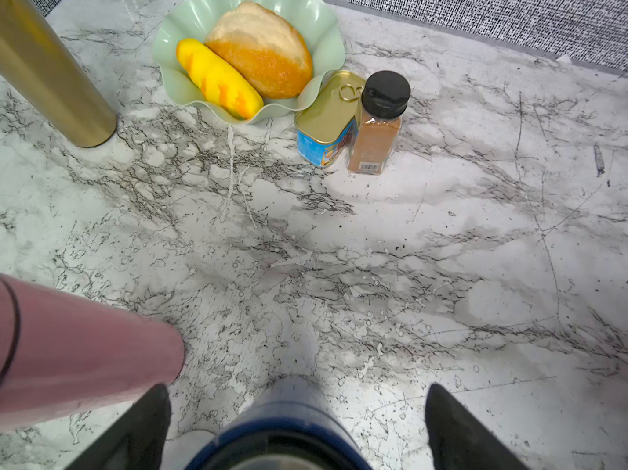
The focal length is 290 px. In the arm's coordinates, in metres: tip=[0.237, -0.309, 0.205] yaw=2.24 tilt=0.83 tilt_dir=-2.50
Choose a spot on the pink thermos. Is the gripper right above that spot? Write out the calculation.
Pink thermos: pixel (43, 354)
Going straight down, the gripper lands at: (285, 366)
Gap right in the picture: about -0.110 m
Gap up in the picture: about 0.013 m
Picture right, in the arm's axes = (cos(yaw), sin(yaw)) = (cos(2.24), sin(2.24)) = (-0.620, 0.784)
Picture up, in the arm's axes = (-sin(yaw), cos(yaw)) = (-0.784, -0.620)
Move = gap right * picture right + gap up * picture up = -0.110 * (-0.620, 0.784) + 0.013 * (-0.784, -0.620) = (0.058, -0.094) m
New position = tip + move = (0.237, -0.309) + (0.058, -0.094) = (0.295, -0.403) m
Distance to move = sqrt(0.058^2 + (-0.094)^2) = 0.110 m
Lined up (within 0.02 m)? 0.110 >= 0.02, so no
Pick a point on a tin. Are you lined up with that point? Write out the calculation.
Tin: pixel (328, 121)
Going straight down, the gripper lands at: (285, 366)
Gap right in the picture: about 0.046 m
Gap up in the picture: about 0.230 m
Picture right, in the arm's axes = (cos(yaw), sin(yaw)) = (cos(2.24), sin(2.24)) = (-0.620, 0.784)
Picture up, in the arm's axes = (-sin(yaw), cos(yaw)) = (-0.784, -0.620)
Move = gap right * picture right + gap up * picture up = 0.046 * (-0.620, 0.784) + 0.230 * (-0.784, -0.620) = (-0.209, -0.107) m
New position = tip + move = (0.237, -0.309) + (-0.209, -0.107) = (0.028, -0.416) m
Distance to move = sqrt((-0.209)^2 + (-0.107)^2) = 0.235 m
Lined up (within 0.02 m)? 0.235 >= 0.02, so no
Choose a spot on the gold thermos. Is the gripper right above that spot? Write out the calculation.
Gold thermos: pixel (19, 49)
Going straight down, the gripper lands at: (285, 366)
Gap right in the picture: about -0.237 m
Gap up in the picture: about 0.247 m
Picture right, in the arm's axes = (cos(yaw), sin(yaw)) = (cos(2.24), sin(2.24)) = (-0.620, 0.784)
Picture up, in the arm's axes = (-sin(yaw), cos(yaw)) = (-0.784, -0.620)
Move = gap right * picture right + gap up * picture up = -0.237 * (-0.620, 0.784) + 0.247 * (-0.784, -0.620) = (-0.047, -0.339) m
New position = tip + move = (0.237, -0.309) + (-0.047, -0.339) = (0.190, -0.648) m
Distance to move = sqrt((-0.047)^2 + (-0.339)^2) = 0.342 m
Lined up (within 0.02 m)? 0.342 >= 0.02, so no
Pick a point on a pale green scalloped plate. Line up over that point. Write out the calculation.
Pale green scalloped plate: pixel (179, 23)
Going straight down, the gripper lands at: (285, 366)
Gap right in the picture: about -0.136 m
Gap up in the picture: about 0.375 m
Picture right, in the arm's axes = (cos(yaw), sin(yaw)) = (cos(2.24), sin(2.24)) = (-0.620, 0.784)
Picture up, in the arm's axes = (-sin(yaw), cos(yaw)) = (-0.784, -0.620)
Move = gap right * picture right + gap up * picture up = -0.136 * (-0.620, 0.784) + 0.375 * (-0.784, -0.620) = (-0.210, -0.339) m
New position = tip + move = (0.237, -0.309) + (-0.210, -0.339) = (0.027, -0.648) m
Distance to move = sqrt((-0.210)^2 + (-0.339)^2) = 0.399 m
Lined up before the move (within 0.02 m)? 0.399 >= 0.02, so no
